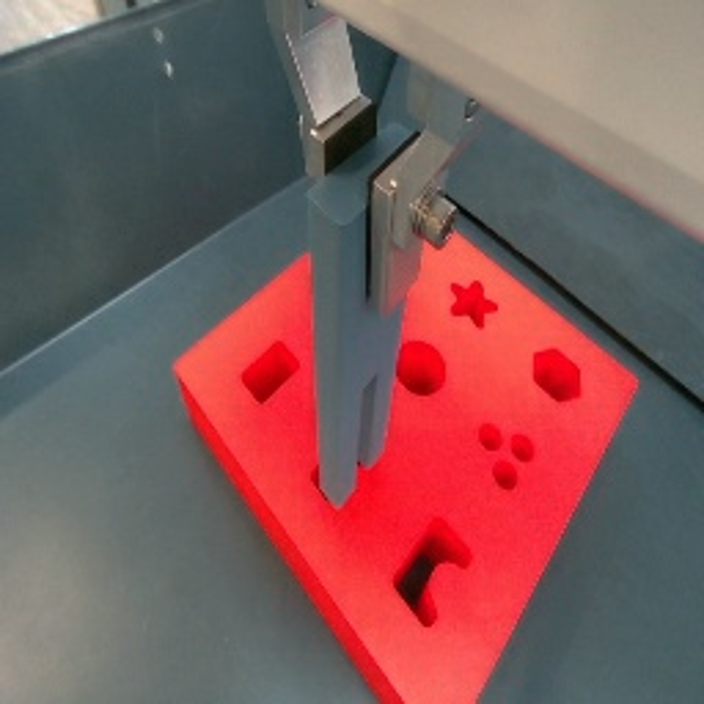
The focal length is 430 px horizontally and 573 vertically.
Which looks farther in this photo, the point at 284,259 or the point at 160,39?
the point at 284,259

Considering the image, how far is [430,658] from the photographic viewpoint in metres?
0.21

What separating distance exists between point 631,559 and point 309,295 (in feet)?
0.85

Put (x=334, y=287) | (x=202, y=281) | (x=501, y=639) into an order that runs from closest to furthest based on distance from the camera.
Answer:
1. (x=334, y=287)
2. (x=501, y=639)
3. (x=202, y=281)

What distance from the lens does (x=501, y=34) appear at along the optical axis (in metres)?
0.07

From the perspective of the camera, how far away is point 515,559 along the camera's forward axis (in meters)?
0.23

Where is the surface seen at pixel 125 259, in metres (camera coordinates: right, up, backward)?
(-0.192, 0.061, -0.375)

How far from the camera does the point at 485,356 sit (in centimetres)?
30.0

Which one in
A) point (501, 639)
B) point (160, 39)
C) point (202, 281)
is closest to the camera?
point (501, 639)

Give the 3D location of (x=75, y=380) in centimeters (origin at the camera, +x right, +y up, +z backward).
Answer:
(-21.2, -1.7, -33.5)

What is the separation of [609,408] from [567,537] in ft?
0.23

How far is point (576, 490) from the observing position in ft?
0.83

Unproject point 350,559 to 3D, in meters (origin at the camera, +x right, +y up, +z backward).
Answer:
(0.003, -0.084, -0.230)

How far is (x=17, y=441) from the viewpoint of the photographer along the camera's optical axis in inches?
12.16

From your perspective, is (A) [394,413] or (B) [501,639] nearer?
(B) [501,639]

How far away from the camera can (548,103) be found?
67 mm

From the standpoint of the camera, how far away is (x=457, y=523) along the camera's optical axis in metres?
0.24

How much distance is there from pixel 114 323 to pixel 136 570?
0.554 feet

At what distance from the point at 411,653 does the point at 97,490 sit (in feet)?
0.73

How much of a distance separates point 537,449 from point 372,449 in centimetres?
11.2

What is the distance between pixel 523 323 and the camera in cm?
31.6

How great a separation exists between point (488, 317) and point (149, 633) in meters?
0.27

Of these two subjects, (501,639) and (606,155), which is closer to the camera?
(606,155)
